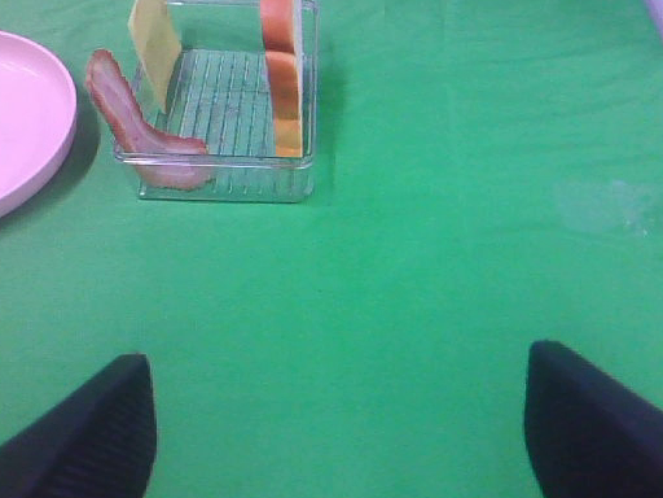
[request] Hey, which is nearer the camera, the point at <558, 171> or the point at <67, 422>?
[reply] the point at <67, 422>
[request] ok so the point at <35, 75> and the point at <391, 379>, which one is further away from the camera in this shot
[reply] the point at <35, 75>
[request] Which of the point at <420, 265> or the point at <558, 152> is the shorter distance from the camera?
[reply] the point at <420, 265>
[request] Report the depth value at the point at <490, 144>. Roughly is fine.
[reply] 0.50 meters
